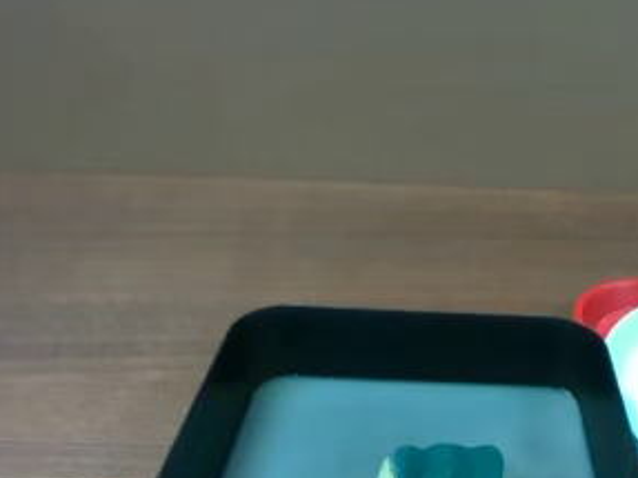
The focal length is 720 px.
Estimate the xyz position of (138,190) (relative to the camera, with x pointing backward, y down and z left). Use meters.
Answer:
(-0.632, -0.039, 0.140)

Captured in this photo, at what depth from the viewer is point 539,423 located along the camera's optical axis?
0.344 metres

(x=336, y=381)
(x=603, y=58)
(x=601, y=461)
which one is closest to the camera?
(x=601, y=461)

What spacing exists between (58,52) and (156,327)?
0.277m

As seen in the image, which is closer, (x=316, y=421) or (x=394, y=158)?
(x=316, y=421)

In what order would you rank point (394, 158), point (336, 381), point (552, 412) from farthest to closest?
1. point (394, 158)
2. point (336, 381)
3. point (552, 412)

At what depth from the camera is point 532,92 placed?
566 mm

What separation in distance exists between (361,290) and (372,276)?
0.018 meters

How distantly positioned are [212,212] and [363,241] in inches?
5.04

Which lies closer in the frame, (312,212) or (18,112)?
(312,212)

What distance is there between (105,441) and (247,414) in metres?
0.065

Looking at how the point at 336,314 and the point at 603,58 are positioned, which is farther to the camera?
the point at 603,58

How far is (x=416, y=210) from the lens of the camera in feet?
1.910

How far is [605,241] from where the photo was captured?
51.6cm

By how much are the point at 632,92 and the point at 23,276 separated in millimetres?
462

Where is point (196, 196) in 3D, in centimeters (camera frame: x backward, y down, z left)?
(-61.9, -3.3, 9.4)

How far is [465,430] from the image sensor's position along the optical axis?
0.345 m

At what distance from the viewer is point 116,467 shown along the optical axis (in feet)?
1.141

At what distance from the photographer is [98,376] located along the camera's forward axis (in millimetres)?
412

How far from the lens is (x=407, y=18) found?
1.829ft

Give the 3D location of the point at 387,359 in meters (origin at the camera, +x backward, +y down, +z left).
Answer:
(-0.379, 0.063, -0.037)

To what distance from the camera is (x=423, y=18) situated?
21.86 inches

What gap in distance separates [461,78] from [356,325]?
277mm
